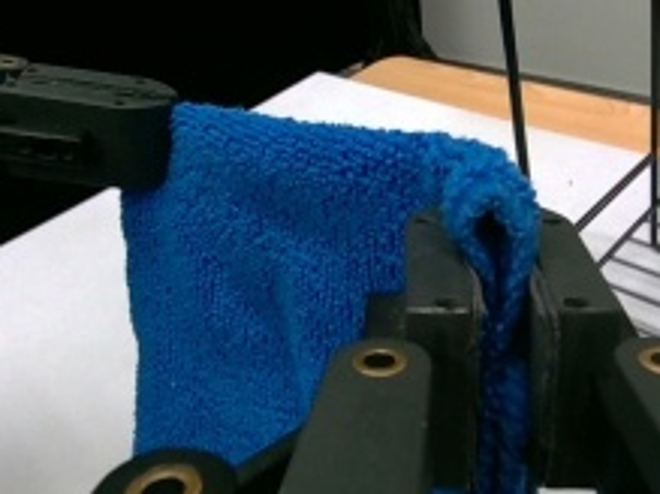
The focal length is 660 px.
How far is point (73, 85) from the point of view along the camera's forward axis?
17.5 cm

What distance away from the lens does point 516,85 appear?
22.4cm

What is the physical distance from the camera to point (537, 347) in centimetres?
7.8

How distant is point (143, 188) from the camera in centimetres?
18.0

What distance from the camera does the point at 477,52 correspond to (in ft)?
5.940

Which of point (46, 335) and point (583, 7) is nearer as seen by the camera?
point (46, 335)

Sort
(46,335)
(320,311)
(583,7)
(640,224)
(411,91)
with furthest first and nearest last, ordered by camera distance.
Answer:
1. (583,7)
2. (411,91)
3. (46,335)
4. (640,224)
5. (320,311)

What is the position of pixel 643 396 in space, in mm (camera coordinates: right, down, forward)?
(30, 14, 60)

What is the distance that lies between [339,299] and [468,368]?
2.47 inches

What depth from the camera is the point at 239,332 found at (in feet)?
0.555

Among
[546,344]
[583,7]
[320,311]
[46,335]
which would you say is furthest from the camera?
[583,7]

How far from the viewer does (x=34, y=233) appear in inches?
21.63

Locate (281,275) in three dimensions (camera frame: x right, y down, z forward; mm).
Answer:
(-10, 6, 150)

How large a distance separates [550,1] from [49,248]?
1407 mm

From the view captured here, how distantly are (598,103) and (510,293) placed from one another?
0.501 metres

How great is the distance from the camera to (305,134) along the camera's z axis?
0.451ft

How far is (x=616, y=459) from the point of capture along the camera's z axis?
6.8cm

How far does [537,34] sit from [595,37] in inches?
6.60

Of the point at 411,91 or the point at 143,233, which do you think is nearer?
the point at 143,233

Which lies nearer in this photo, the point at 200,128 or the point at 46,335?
the point at 200,128

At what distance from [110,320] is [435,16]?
165.0 cm

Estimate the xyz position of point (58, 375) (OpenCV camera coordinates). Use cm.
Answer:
(-15.2, 7.2, 40.3)

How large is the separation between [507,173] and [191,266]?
104mm
